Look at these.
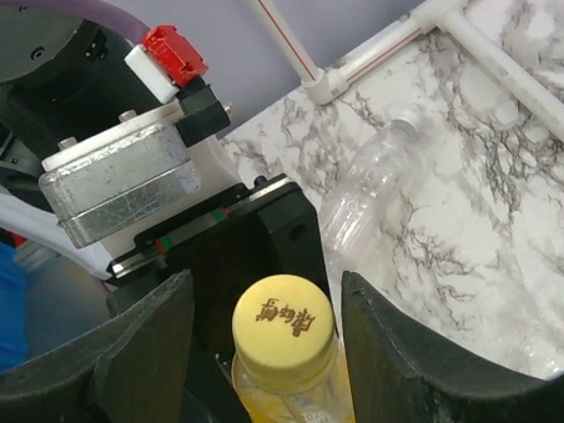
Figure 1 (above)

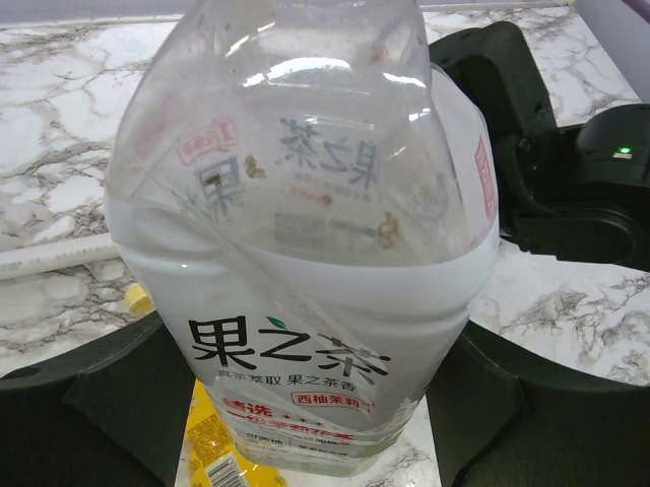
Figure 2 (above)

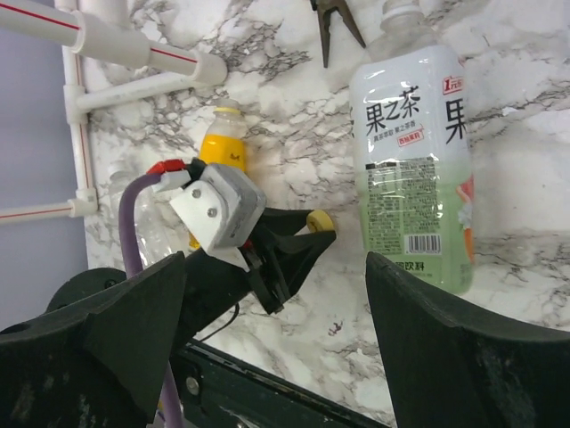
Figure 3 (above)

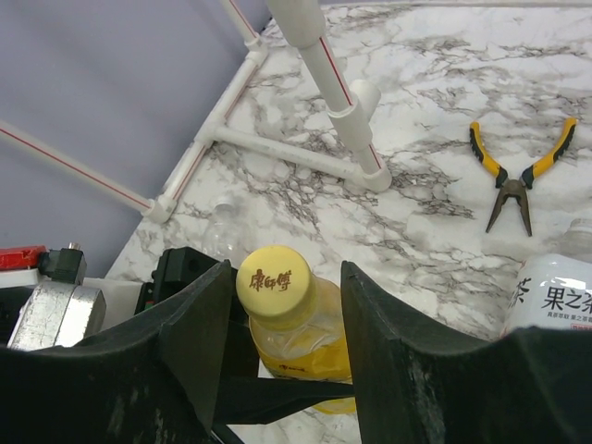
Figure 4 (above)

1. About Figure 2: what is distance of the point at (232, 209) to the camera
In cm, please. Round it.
7 cm
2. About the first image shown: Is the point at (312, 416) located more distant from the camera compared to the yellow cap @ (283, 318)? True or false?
true
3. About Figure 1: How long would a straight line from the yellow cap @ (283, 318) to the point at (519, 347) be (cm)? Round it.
36 cm
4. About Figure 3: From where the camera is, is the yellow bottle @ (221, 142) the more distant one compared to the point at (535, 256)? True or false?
true
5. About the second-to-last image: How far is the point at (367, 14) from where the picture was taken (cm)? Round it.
32 cm
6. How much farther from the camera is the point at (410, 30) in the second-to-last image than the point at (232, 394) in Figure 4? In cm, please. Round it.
7 cm
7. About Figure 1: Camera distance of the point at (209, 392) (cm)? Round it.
20 cm
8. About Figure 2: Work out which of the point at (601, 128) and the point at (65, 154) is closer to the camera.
the point at (601, 128)
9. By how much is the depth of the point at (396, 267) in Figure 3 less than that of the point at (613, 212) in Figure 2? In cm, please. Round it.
7 cm
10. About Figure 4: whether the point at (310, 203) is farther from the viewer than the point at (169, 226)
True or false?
false
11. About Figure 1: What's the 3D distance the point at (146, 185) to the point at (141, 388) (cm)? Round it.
6 cm
